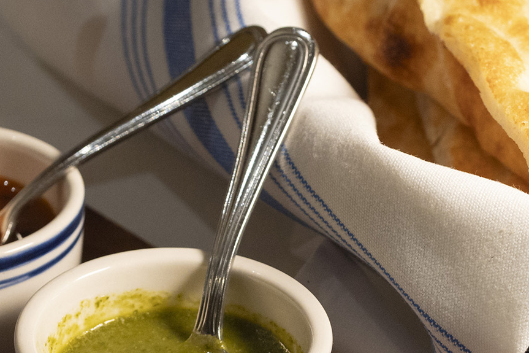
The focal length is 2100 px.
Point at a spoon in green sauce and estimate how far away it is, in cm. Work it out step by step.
Location: (254, 164)
Edges: (202, 345), (294, 26)
Size in pixels = √((294 - 202)² + (345 - 26)²) = 332 px
Physical size ≈ 8.6 cm
Depth = focal length · physical size / size in pixels = 2100 · 8.6 / 332 = 54.4 cm
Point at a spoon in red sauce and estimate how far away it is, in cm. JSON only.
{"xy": [141, 118], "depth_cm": 56.8}
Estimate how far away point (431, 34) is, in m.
0.583
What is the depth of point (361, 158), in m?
0.548
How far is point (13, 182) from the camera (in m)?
0.583
